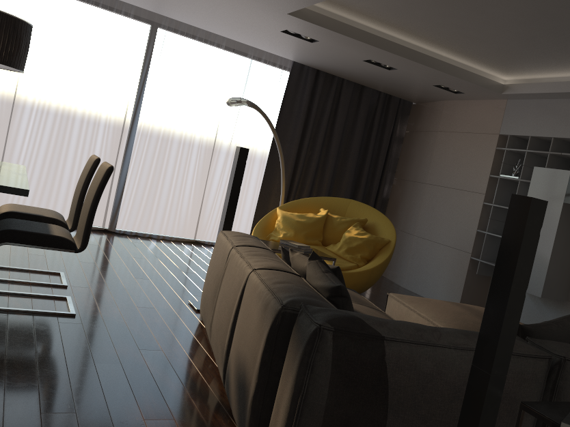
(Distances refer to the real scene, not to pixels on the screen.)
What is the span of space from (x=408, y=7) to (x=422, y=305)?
2.41m

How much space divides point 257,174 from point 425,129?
233 centimetres

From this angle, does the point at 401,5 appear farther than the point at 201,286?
No

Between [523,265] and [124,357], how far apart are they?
2.33m

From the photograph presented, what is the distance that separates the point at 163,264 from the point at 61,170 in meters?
1.83

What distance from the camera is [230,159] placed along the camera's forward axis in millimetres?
7847

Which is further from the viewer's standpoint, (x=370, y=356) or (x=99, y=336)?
(x=99, y=336)

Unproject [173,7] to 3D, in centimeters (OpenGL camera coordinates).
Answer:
(-109, 205, -619)

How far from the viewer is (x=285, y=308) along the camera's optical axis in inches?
93.4

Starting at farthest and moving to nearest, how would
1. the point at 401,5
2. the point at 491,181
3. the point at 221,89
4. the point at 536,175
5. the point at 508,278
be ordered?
the point at 221,89, the point at 491,181, the point at 536,175, the point at 401,5, the point at 508,278

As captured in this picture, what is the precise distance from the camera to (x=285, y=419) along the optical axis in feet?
7.09

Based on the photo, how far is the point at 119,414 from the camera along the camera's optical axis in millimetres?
2708

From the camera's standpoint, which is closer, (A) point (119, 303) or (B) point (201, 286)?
(A) point (119, 303)

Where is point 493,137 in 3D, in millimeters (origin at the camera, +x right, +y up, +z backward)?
(2373, 872, -6607)

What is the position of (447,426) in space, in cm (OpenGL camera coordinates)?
(60, -80, -220)

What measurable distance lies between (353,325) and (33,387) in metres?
1.54

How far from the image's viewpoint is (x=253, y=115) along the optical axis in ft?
25.7

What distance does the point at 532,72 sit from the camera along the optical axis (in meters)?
5.80

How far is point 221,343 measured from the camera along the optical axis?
128 inches

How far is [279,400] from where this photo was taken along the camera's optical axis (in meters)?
2.26

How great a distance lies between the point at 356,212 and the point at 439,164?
1.54 meters

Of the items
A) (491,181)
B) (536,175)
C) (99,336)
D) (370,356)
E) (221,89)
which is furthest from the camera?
(221,89)

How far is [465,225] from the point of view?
680cm
